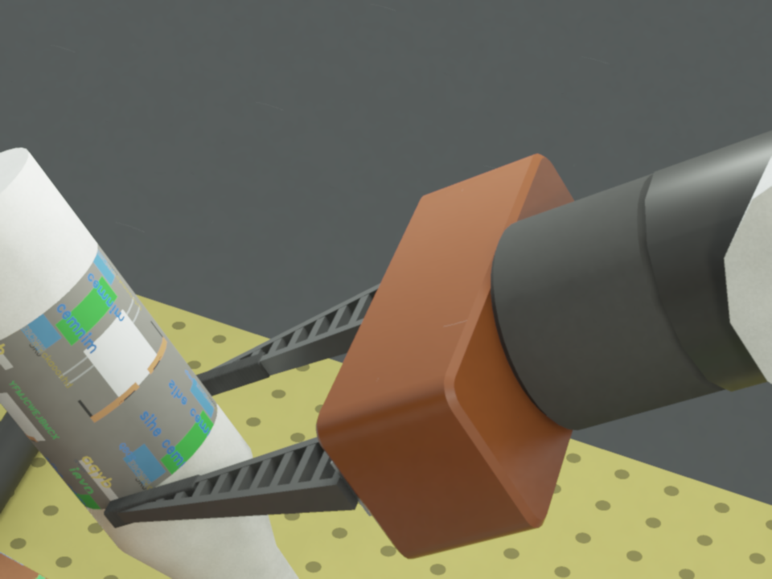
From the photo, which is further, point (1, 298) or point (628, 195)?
point (1, 298)

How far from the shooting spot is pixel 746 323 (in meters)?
0.49

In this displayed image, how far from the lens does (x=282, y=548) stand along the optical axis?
34.94 inches

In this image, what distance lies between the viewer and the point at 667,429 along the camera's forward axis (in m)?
1.95

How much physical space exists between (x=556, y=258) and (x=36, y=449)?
1.514 ft

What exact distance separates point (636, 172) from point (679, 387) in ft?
6.17

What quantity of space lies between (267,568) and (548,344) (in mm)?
185

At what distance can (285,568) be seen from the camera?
67.3 cm

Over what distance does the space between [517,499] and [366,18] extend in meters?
2.25

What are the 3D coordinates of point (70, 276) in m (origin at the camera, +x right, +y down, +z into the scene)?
(-0.105, -0.004, 0.599)

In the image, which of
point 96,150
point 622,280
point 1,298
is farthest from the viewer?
point 96,150

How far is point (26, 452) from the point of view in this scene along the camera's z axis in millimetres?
910

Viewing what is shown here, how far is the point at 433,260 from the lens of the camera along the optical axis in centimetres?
57.7

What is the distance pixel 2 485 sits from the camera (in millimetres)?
887

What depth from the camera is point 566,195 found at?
0.61 m

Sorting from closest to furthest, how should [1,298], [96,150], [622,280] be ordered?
[622,280], [1,298], [96,150]

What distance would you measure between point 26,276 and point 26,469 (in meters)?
0.34

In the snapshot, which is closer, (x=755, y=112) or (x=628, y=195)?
(x=628, y=195)

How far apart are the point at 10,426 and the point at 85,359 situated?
328mm

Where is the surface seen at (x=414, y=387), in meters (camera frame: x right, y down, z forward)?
(0.008, 0.028, 0.516)

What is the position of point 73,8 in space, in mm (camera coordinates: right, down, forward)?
(-475, -427, 2733)

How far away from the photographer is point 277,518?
90.5 centimetres
